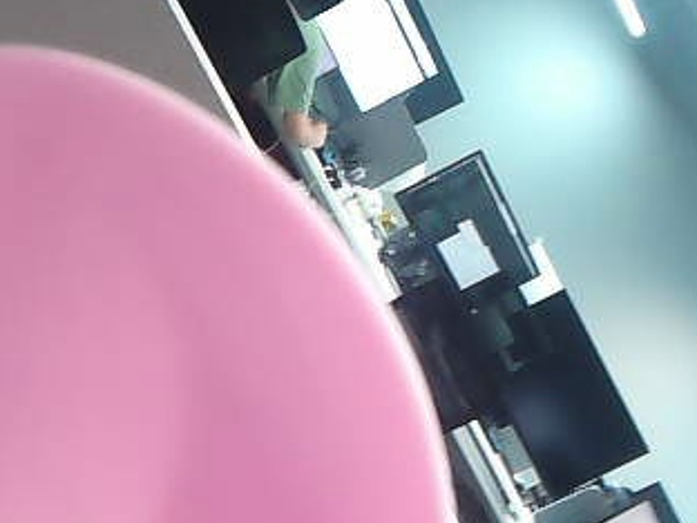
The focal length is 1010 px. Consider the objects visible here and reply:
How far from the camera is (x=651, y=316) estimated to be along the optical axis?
15.414 ft

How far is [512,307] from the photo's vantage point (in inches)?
142.25

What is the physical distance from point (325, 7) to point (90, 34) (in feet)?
8.318

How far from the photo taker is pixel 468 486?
141.61 inches

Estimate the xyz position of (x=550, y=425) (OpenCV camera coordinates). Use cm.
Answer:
(73.0, 59.3, 363.3)

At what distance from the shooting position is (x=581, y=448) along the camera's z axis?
3.641m

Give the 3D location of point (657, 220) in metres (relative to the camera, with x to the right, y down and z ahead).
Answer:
(1.466, -0.195, 4.802)

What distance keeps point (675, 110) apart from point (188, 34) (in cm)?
471.1

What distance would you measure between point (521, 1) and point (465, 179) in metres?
1.812

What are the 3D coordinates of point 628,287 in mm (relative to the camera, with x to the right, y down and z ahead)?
(1314, 121, 4737)

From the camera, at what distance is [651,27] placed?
16.446 feet

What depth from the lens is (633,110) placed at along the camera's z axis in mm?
4947

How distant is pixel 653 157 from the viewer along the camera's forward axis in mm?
4881

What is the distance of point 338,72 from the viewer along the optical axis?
3899 millimetres

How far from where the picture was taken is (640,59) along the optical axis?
5.009 m
